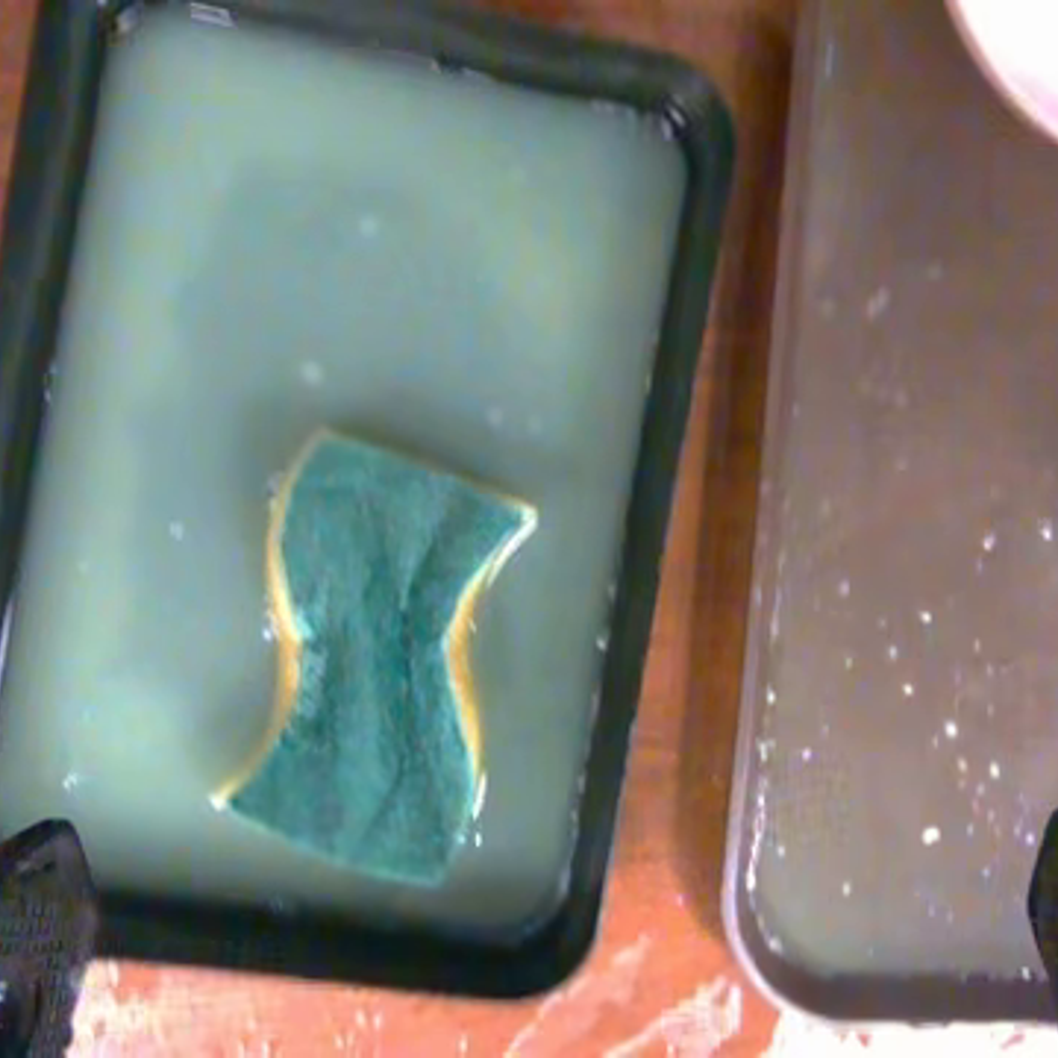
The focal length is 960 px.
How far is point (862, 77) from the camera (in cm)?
32.0
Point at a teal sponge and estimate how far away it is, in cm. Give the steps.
Position in the image: (374, 653)
Opposite edges: (336, 863), (418, 463)
Size in pixels = √((418 − 336)² + (863 − 463)²) = 408 px
Real size ≈ 11.7 cm
Distance = focal length × real size ÷ size in pixels = 960 × 11.7 ÷ 408 = 27.5 cm
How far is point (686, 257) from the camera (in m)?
0.307
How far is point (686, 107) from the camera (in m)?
0.293
